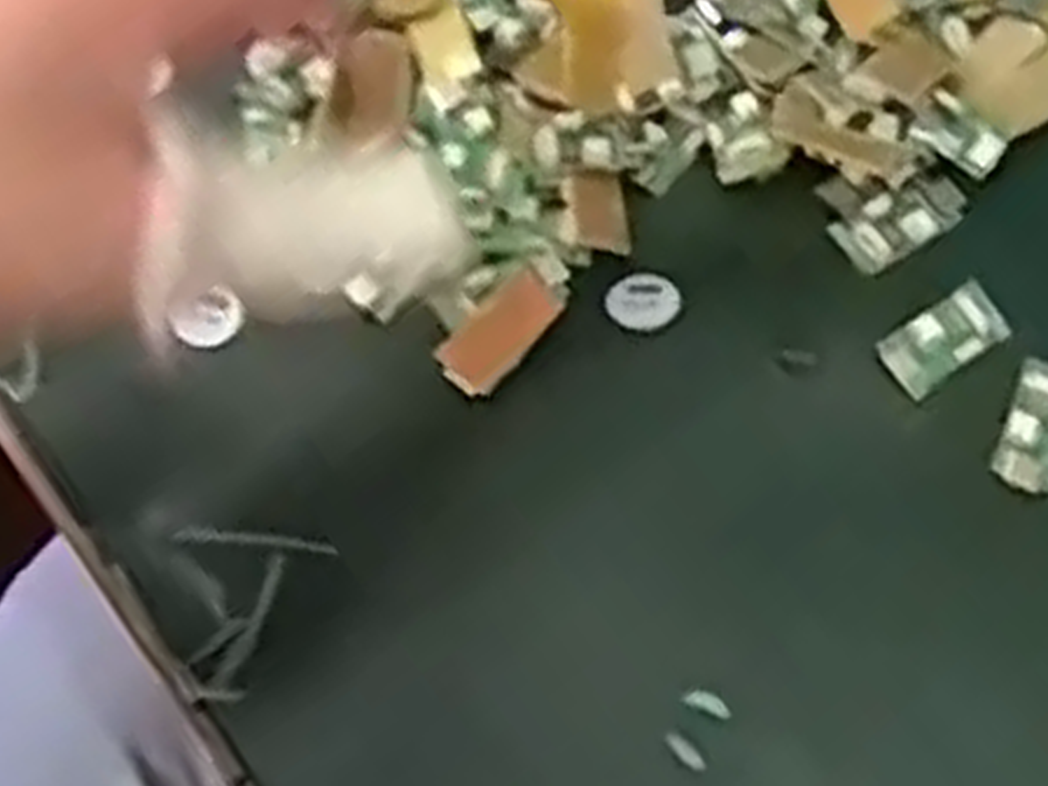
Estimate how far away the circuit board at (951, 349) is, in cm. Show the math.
Edges: (891, 379), (995, 304)
True size ≈ 3.1 cm
Apparent size = √((995 - 891)² + (379 - 304)²) = 128 px
Focal length ≈ 1680 px
Depth = focal length × true size / apparent size = 1680 × 3.1 / 128 = 40.7 cm
